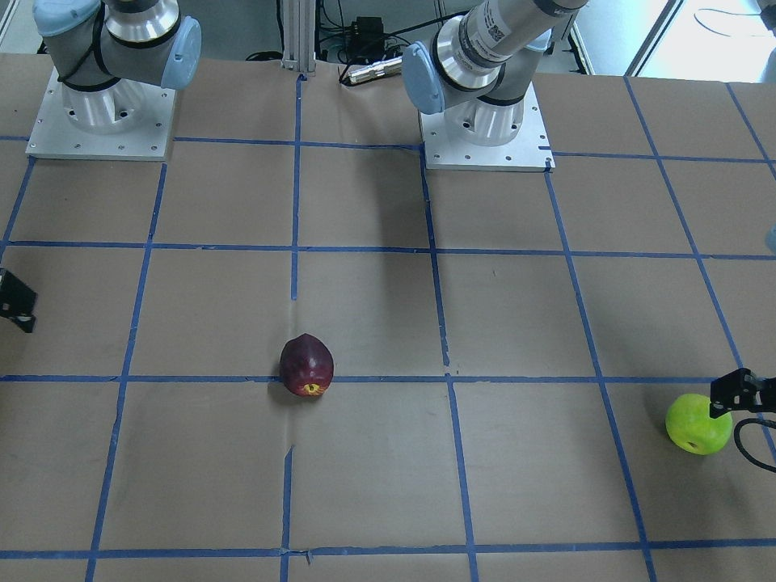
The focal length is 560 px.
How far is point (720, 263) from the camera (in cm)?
99.2
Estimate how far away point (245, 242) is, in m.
0.974
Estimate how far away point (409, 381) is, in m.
0.860
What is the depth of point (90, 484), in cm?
76.6
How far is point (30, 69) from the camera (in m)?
1.160
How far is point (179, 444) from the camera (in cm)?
79.8
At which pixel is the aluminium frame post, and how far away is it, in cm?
(299, 16), 109.0 cm
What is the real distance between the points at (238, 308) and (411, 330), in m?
0.280
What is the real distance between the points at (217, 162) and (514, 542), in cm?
79.8
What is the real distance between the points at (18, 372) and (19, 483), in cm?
16.5
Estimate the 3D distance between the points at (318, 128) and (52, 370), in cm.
64.7
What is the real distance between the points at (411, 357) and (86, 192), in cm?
64.4
